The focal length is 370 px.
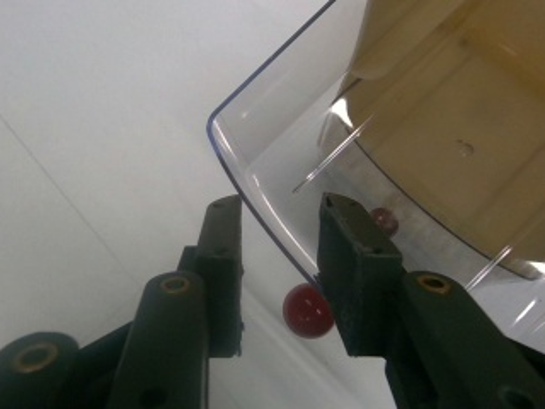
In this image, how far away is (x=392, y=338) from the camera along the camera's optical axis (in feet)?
0.252

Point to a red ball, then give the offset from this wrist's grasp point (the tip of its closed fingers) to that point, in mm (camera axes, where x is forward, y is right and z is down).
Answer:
(307, 309), offset (-18, 8, 18)

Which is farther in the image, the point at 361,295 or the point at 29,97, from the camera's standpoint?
the point at 29,97

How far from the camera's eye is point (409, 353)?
0.230ft

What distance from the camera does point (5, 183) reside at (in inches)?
10.09

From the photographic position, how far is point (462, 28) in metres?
0.279

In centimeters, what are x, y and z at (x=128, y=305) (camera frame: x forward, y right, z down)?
(23.4, -9.4, 6.6)

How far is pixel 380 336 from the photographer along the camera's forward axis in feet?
0.261

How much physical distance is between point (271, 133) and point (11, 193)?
0.195 metres

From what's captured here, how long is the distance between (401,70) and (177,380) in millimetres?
271

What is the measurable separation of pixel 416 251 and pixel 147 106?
219 mm

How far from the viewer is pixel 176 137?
271 mm

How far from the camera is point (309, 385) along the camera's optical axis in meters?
0.225

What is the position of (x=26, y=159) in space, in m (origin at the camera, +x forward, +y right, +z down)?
(0.262, -0.183, -0.034)

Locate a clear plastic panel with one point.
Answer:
(271,161)

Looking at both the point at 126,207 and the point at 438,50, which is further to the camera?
the point at 438,50

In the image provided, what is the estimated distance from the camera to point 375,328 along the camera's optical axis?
79 mm

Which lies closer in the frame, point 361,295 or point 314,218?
point 361,295
